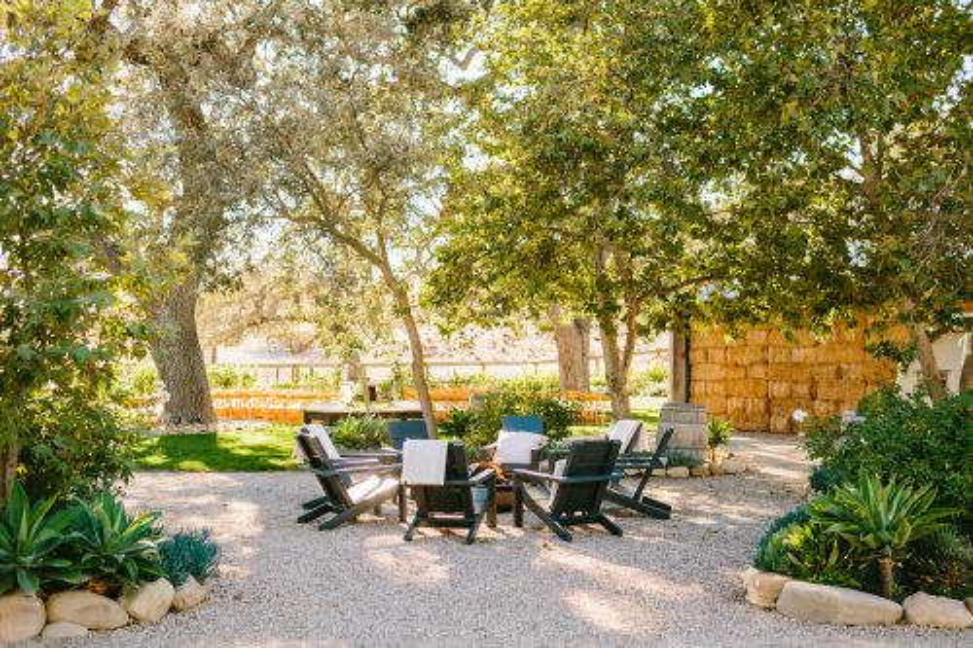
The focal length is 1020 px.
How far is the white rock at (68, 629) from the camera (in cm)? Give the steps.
Endpoints: (42, 633), (89, 631)
Physical span ~ 27.1 cm
Span in pixels = sqrt((89 - 42)**2 + (633 - 631)**2) = 47 px
Distance = focal length * physical span / span in pixels = 1020 * 27.1 / 47 = 588.1 cm
